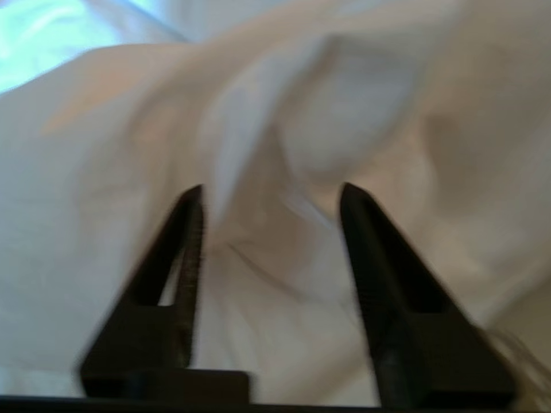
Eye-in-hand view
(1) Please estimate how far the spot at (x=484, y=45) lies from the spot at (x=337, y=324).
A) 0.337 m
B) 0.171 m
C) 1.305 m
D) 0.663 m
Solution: B
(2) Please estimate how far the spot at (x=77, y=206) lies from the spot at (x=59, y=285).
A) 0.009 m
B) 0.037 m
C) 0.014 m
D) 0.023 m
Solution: B
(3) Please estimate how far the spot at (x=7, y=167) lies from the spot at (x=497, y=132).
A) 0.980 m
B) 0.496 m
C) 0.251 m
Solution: C
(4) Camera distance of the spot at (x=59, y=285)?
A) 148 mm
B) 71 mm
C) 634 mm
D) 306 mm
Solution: A
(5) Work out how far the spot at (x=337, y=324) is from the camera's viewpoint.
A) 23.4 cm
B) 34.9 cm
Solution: A
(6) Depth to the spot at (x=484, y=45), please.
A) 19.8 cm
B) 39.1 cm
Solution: A
